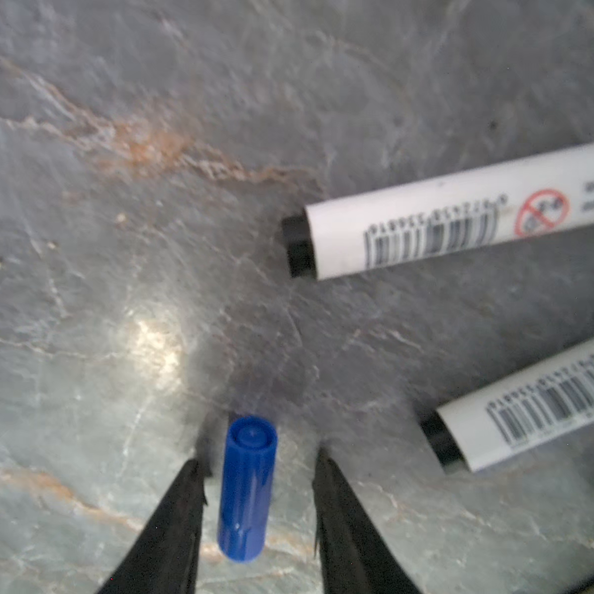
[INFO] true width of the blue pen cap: 13 millimetres
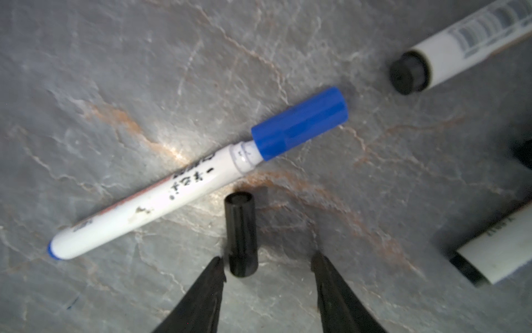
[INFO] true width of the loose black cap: 13 millimetres
